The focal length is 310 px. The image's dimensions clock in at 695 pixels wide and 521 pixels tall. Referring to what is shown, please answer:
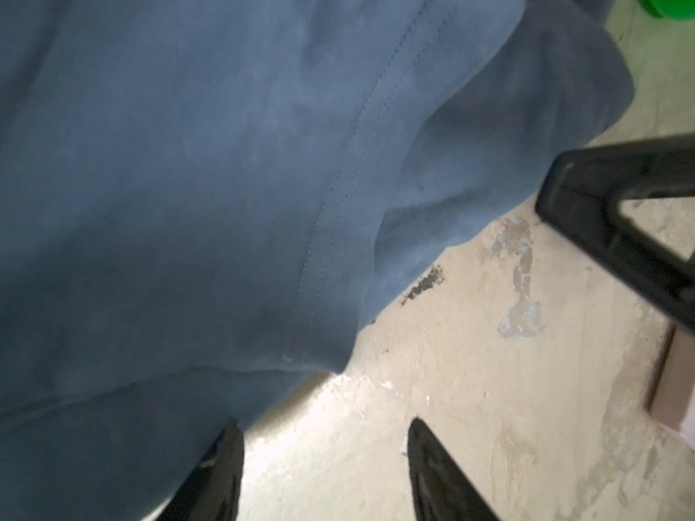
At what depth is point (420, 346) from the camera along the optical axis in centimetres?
13.7

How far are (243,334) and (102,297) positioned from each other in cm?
3.9

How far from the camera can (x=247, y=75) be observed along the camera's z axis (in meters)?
0.088

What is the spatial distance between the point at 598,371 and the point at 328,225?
7.69 inches

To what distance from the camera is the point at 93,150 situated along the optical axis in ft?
0.249

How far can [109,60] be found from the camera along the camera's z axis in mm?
75

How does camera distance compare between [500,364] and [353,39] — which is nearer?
[353,39]

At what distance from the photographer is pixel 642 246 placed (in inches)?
2.79

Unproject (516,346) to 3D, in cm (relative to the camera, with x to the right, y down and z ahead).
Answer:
(8.4, 4.0, 16.4)

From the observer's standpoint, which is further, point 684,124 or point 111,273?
point 684,124

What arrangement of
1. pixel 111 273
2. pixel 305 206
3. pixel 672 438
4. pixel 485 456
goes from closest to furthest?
pixel 111 273, pixel 305 206, pixel 485 456, pixel 672 438

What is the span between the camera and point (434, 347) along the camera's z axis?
14.0cm

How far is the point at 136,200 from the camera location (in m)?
0.082

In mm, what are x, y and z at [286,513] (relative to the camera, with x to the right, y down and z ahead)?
(-23, 86, 115)

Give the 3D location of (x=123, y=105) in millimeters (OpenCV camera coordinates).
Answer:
(-59, -38, 77)

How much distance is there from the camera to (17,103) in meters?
0.071

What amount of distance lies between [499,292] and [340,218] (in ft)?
0.310

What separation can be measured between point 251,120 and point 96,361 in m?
0.076

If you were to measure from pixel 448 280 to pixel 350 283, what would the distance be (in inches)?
2.13

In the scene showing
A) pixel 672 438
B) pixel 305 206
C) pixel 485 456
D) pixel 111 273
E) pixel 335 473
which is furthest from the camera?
pixel 672 438

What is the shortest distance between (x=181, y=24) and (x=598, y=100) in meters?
0.153

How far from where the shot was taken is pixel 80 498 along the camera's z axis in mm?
82

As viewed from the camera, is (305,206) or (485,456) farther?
(485,456)
